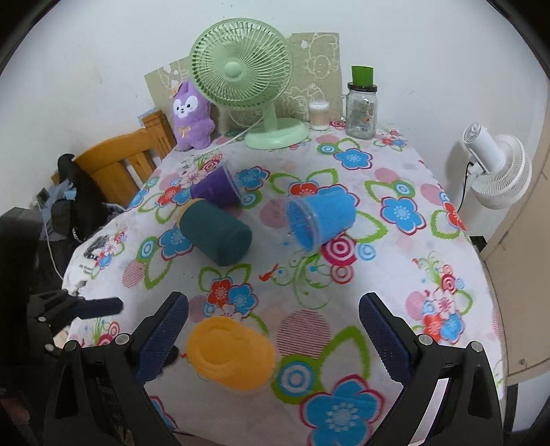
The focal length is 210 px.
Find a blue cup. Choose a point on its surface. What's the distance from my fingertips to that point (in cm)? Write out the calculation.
Where the fingertips would meet: at (275, 293), depth ≈ 12.9 cm
Blue cup: at (316, 219), depth ≈ 22.6 cm
Forward = object depth − fingertip depth = 22.6 − 12.9 = 9.7 cm
Right of the fingertips ≈ 4.5 cm
Down from the fingertips ≈ -5.4 cm
Total distance = √(forward² + right² + down²) = √(9.7² + 4.5² + (-5.4)²) = 12.0 cm
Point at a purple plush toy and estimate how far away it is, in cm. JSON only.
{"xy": [193, 126], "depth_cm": 51.1}
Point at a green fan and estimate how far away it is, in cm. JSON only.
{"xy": [241, 59], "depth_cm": 28.4}
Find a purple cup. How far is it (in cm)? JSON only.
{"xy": [218, 189], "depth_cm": 32.5}
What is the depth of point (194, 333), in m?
0.153
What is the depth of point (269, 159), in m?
0.452
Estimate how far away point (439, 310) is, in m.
0.189
